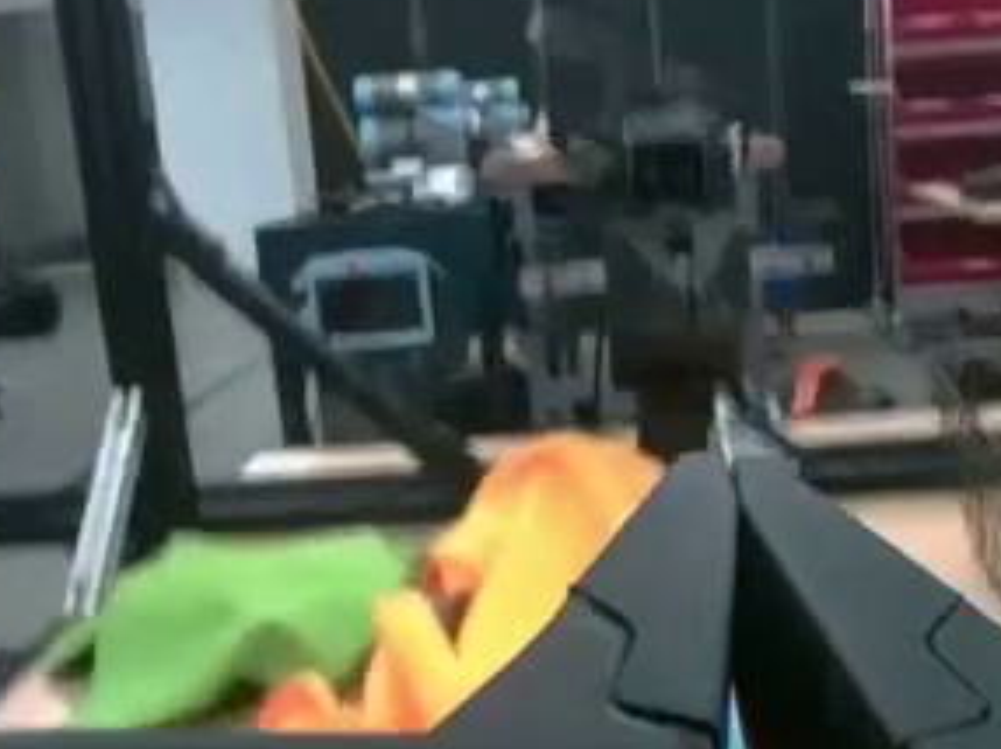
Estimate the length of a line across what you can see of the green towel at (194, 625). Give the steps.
Actual span ~ 19.3 cm
Edges: (50, 662), (406, 572)
Apparent span = sqrt((406 - 50)**2 + (662 - 572)**2) = 367 px
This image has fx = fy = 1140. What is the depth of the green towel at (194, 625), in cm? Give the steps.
Depth = focal length * actual span / apparent span = 1140 * 19.3 / 367 = 60.0 cm
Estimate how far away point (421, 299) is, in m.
2.596
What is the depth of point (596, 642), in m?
0.068
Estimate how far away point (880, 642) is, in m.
0.069
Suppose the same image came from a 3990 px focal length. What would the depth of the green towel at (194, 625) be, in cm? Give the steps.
Depth = focal length * actual span / apparent span = 3990 * 19.3 / 367 = 209.8 cm
